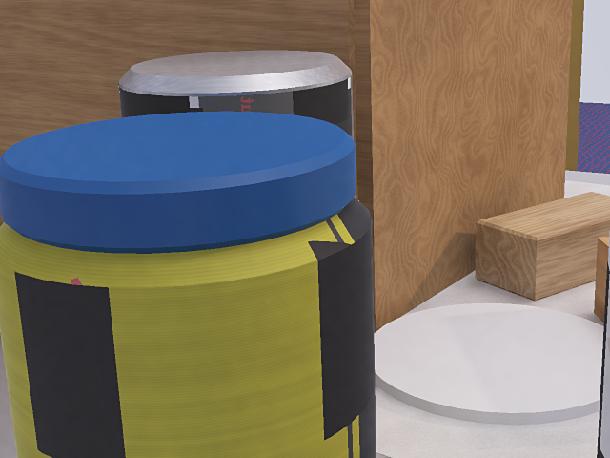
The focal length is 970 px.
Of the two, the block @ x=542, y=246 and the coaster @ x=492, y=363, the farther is the block.
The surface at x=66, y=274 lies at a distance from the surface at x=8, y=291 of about 20 millimeters.
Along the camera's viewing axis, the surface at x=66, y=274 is 196 millimeters out.
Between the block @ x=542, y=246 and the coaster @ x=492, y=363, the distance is 78 millimeters.
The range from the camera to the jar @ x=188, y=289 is 191 millimeters.
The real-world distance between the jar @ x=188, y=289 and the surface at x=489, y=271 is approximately 250 millimeters.
